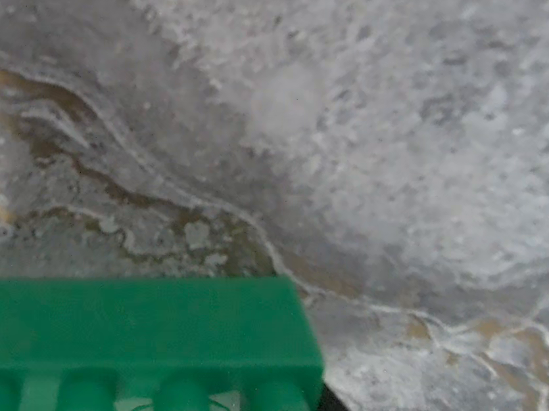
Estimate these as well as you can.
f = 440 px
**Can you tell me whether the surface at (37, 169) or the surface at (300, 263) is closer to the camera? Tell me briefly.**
It looks like the surface at (37, 169) is nearer.

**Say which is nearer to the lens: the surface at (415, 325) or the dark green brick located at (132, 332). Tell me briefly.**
The dark green brick located at (132, 332).

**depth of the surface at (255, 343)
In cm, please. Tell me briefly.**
Roughly 7.9 cm from the viewpoint.

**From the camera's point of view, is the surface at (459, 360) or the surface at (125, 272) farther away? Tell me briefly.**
The surface at (459, 360).

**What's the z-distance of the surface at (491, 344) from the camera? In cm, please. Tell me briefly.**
Depth: 12.2 cm.

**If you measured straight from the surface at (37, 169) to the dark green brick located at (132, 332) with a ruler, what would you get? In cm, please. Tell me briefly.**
Estimated: 3.1 cm.

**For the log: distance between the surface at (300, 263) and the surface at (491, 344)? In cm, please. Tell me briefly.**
roughly 5.1 cm

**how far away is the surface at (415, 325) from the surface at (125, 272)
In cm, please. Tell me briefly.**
Just about 6.4 cm.

